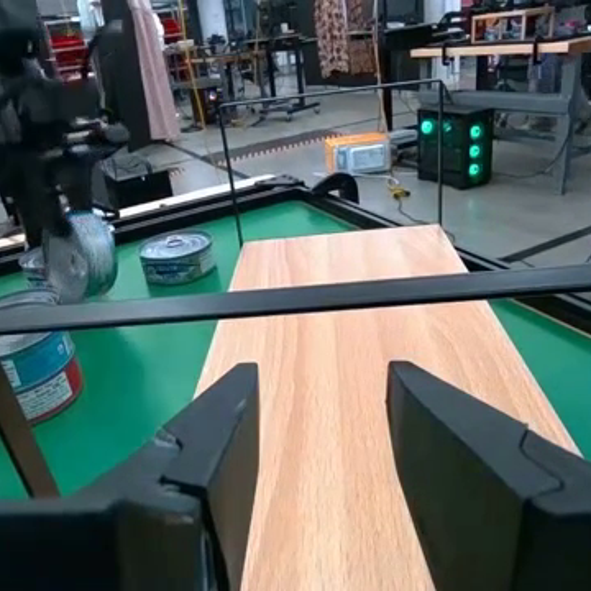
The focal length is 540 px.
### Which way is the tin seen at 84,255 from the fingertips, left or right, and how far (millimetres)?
182 mm to the left.

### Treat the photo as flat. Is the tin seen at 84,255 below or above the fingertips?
Above.

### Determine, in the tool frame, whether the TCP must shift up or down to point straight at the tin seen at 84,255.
Down.

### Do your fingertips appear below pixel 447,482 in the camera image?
No.

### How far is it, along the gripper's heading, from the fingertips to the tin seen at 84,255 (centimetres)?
37.7 cm.

